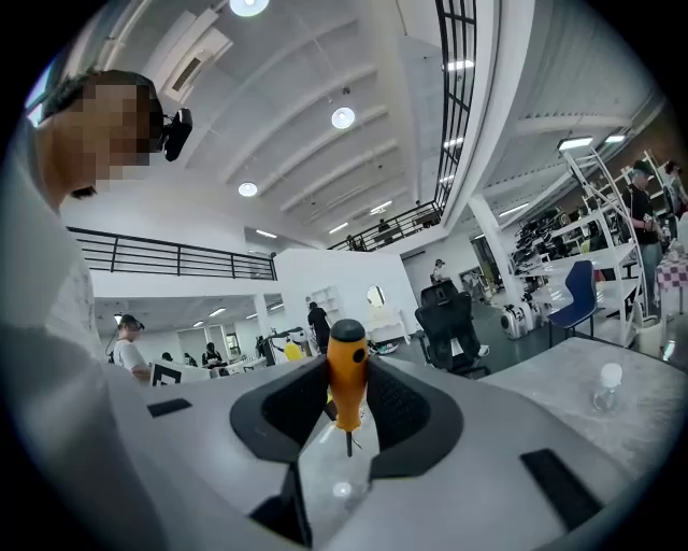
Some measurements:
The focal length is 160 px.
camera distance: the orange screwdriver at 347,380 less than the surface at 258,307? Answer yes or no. yes
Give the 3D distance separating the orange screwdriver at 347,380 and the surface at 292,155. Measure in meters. 6.228 m
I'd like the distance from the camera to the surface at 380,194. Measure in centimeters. 731.5 cm
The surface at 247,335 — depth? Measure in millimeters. 6481 mm
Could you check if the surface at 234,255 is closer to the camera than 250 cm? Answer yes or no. no
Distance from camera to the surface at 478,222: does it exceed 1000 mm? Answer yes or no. yes
